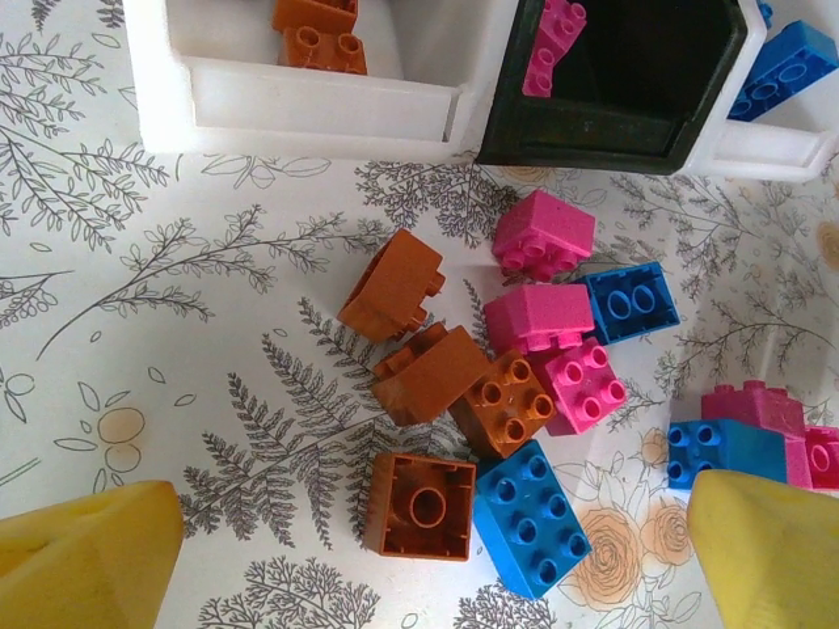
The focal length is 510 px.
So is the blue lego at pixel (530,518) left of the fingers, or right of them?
Right.

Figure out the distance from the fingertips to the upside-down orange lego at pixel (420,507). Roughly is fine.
Approx. 85 mm.

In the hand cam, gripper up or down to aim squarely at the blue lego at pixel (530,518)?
Down.

